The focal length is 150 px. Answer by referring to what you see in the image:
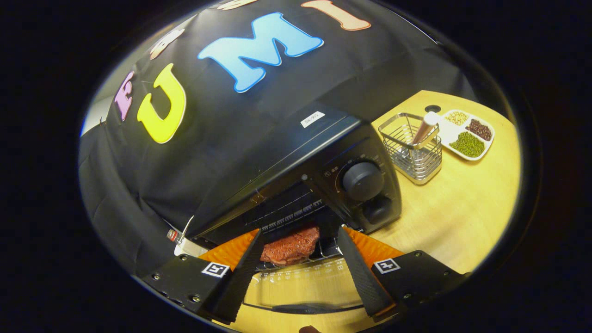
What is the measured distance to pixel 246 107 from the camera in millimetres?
405

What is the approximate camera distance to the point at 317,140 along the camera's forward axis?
115 millimetres

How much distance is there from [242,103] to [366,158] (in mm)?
426

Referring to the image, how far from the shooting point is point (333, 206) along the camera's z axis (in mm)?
139

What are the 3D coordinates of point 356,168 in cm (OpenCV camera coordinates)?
(4.6, -0.1, 11.0)

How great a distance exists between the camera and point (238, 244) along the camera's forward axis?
0.105 metres

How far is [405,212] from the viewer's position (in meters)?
0.179

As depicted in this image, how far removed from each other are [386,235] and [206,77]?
648 mm

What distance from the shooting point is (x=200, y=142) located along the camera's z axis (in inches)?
17.97

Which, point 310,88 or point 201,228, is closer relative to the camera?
point 201,228

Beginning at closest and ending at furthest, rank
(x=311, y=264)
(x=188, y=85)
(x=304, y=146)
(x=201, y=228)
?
1. (x=304, y=146)
2. (x=201, y=228)
3. (x=311, y=264)
4. (x=188, y=85)

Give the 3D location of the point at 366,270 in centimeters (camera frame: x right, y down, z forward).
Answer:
(4.2, 7.0, 6.3)

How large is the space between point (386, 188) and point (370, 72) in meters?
0.448

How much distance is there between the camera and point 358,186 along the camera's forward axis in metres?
0.109

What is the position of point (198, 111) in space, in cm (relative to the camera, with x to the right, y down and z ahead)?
(-33.9, -22.7, 39.2)

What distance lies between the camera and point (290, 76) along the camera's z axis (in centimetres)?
35.6

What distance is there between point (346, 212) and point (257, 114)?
1.336 feet

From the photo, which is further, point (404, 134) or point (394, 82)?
point (394, 82)

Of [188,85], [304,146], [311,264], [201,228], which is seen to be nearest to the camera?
[304,146]

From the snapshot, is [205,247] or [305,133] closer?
[305,133]

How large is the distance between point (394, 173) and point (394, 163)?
163 millimetres

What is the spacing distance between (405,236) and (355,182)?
15.3 centimetres

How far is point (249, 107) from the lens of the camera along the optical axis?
407mm
